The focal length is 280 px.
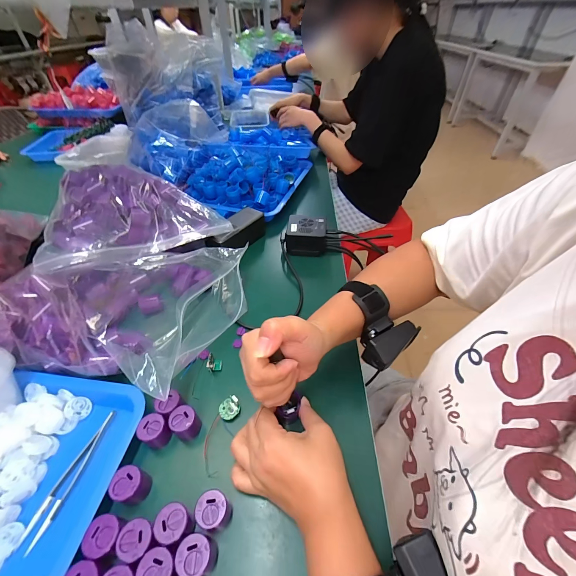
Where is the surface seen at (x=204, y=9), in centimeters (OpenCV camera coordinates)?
(-32.7, -109.6, 109.6)

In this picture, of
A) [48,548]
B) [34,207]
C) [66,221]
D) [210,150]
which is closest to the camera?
[48,548]

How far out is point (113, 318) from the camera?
0.42 meters

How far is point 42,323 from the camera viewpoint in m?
0.34

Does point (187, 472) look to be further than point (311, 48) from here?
No

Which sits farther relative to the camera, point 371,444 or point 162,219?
point 162,219

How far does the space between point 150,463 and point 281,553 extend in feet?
0.53

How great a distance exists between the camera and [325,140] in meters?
0.93

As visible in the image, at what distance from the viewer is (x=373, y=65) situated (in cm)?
92.1

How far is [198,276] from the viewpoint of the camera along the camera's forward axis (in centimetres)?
48.1

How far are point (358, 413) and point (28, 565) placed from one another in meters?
0.35

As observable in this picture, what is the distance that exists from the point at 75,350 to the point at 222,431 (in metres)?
0.20

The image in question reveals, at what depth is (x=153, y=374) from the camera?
12.01 inches

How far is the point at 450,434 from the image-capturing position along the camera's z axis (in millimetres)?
219

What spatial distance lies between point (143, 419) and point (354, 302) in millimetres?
267

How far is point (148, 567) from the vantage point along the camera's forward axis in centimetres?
22.6

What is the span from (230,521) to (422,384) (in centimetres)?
23.0

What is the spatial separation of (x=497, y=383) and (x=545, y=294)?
7.0cm

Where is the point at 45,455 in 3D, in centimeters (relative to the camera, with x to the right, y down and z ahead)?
(-26.5, 18.3, 30.5)

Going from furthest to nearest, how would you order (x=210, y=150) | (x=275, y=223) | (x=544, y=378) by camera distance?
(x=210, y=150)
(x=275, y=223)
(x=544, y=378)

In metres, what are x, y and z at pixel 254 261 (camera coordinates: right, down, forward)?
(-0.067, -0.054, 0.565)

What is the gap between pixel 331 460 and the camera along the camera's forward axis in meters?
0.26

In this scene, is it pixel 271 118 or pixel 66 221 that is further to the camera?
pixel 271 118
